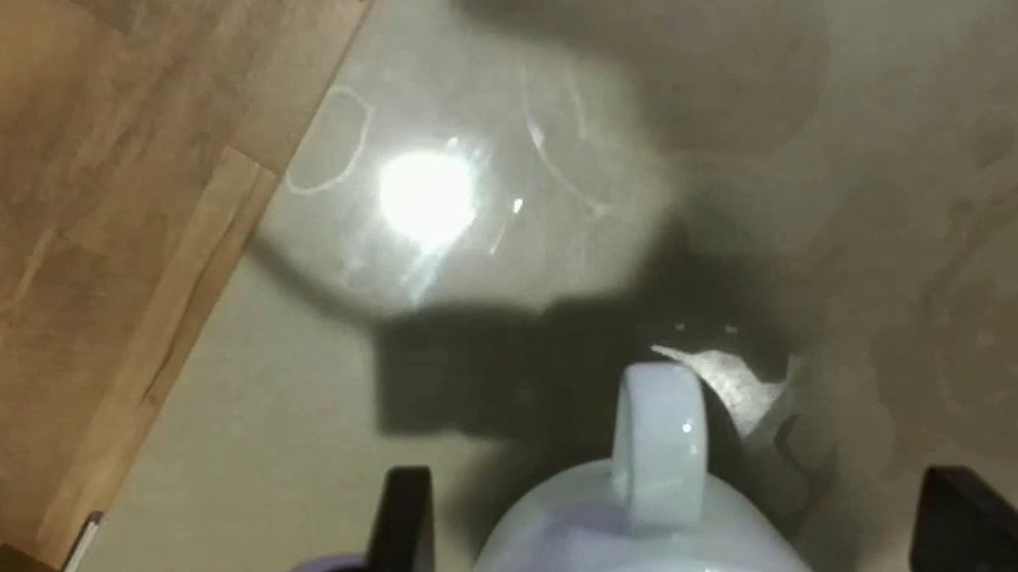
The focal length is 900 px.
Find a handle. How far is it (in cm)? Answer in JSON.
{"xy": [660, 416], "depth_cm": 15.7}
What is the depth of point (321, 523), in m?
0.224
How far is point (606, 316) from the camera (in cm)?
20.5
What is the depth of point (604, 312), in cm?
20.4
